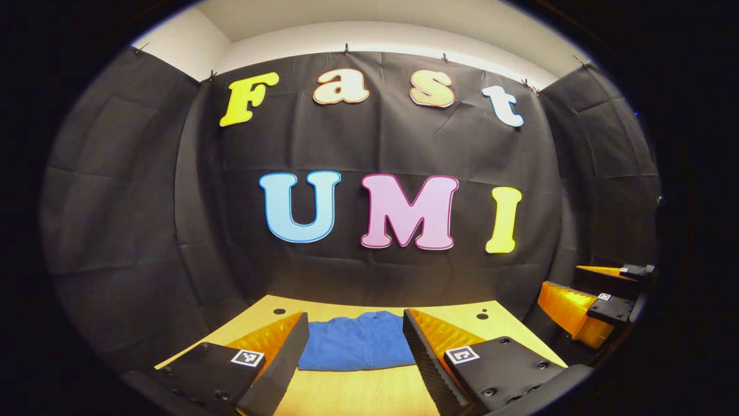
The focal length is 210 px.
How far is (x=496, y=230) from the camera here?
0.69m

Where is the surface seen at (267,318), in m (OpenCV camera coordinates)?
(-0.384, 0.474, 0.625)

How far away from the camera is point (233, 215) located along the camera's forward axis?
794 millimetres

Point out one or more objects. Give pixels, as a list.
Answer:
- blue garment [357, 341]
- wooden table [352, 401]

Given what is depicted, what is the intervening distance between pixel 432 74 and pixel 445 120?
235 millimetres

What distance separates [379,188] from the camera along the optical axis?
740 mm

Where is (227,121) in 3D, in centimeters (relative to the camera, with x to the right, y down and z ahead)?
(-65.3, -48.3, 74.7)

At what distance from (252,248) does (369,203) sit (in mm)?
562

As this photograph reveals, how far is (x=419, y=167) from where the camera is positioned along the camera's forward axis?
27.84 inches

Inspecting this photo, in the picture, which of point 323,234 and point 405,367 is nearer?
point 405,367

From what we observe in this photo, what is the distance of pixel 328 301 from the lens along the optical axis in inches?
32.13

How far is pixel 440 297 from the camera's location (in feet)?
2.54

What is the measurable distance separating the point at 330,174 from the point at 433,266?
1.845 ft

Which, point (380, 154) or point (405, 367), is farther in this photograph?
point (380, 154)

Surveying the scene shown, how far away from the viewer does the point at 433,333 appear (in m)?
0.10

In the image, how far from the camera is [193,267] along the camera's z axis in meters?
0.68

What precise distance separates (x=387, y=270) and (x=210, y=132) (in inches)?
43.55

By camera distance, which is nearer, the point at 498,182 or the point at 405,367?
the point at 405,367
